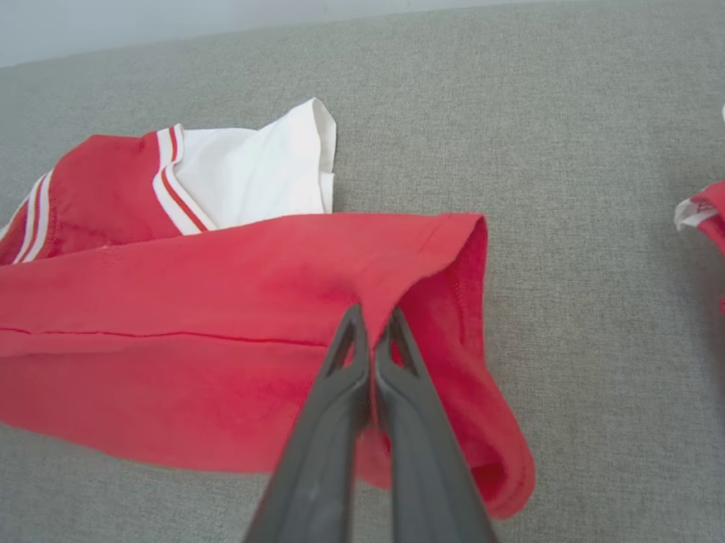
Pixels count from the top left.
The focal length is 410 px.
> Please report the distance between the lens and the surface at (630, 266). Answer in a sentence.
Measured from the camera, the surface at (630, 266) is 0.184 m away.
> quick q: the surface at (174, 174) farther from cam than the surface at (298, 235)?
Yes.
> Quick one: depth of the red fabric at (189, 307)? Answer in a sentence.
Seen from the camera, the red fabric at (189, 307) lies at a depth of 0.173 m.
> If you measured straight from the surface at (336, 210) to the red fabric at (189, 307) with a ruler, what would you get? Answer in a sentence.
The surface at (336, 210) and the red fabric at (189, 307) are 0.095 m apart.
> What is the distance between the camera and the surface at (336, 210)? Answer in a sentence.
The distance from the camera to the surface at (336, 210) is 0.231 m.
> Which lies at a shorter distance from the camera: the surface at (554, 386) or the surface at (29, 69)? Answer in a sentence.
Between the surface at (554, 386) and the surface at (29, 69), the lens is nearest to the surface at (554, 386).
